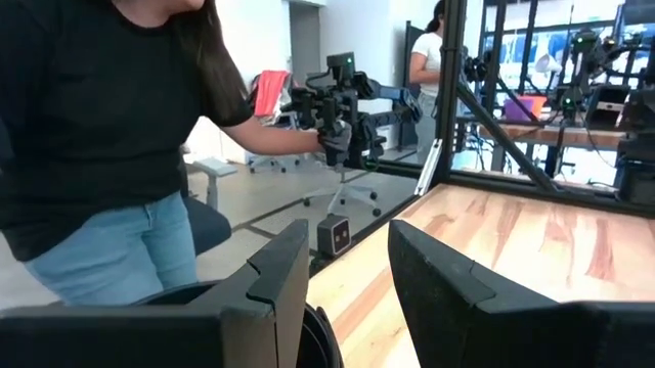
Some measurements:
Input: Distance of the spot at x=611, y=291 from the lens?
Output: The spot at x=611, y=291 sits about 39.9 centimetres away.
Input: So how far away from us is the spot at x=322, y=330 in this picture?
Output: Approximately 19.3 centimetres.
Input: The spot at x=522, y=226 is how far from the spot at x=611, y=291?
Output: 18.4 centimetres
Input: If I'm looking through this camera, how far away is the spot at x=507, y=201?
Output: 68.7 centimetres from the camera.
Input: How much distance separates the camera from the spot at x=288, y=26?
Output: Its depth is about 430.2 centimetres.
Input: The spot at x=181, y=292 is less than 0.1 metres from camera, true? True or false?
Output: False.
